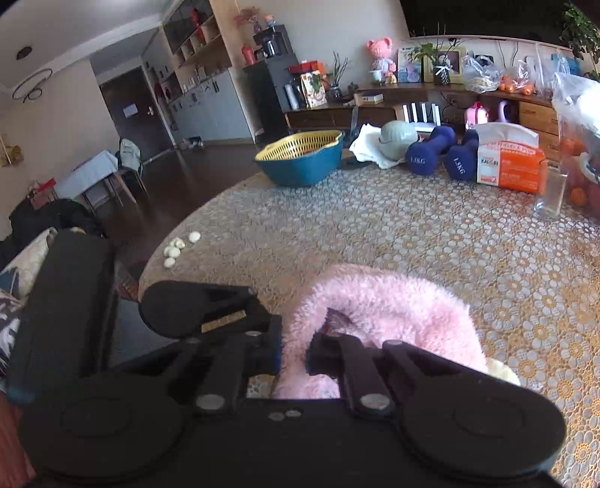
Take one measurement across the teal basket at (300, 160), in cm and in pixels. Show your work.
Actual size ≈ 17.7 cm
Edge pixels: (257, 164), (341, 155)
Size in pixels = sqrt((341 - 257)^2 + (164 - 155)^2) = 84 px
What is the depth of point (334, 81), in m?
2.135
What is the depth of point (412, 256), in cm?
32.9
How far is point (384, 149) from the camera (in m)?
0.542
